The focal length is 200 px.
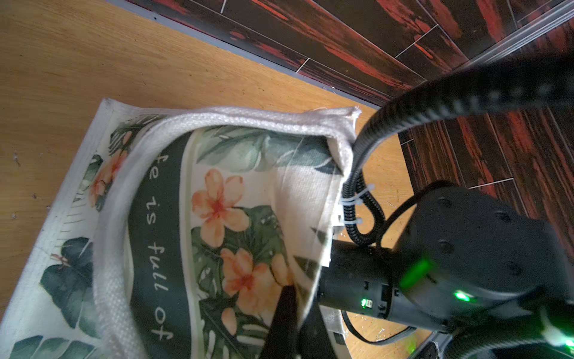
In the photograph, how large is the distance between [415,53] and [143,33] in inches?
26.49

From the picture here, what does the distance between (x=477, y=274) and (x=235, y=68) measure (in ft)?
1.57

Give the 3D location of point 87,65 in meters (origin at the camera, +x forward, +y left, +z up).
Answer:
(0.282, 0.288, 0.152)

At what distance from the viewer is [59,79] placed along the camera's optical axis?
0.856 feet

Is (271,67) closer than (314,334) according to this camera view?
No

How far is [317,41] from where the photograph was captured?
48.9 centimetres

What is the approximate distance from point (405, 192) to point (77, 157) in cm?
86.4

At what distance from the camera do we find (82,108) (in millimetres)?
267

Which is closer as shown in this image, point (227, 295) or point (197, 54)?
point (227, 295)

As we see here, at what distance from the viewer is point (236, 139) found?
0.13 metres

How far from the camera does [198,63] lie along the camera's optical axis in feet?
1.27

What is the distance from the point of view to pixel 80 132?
259 mm

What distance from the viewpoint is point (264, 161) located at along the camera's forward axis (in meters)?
0.12

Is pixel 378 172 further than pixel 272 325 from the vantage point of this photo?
Yes

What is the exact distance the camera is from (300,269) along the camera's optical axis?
8.6cm

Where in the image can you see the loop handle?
[114, 249]

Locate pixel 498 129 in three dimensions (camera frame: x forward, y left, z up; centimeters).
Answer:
(63.4, -65.5, 15.0)

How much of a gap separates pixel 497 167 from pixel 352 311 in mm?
789
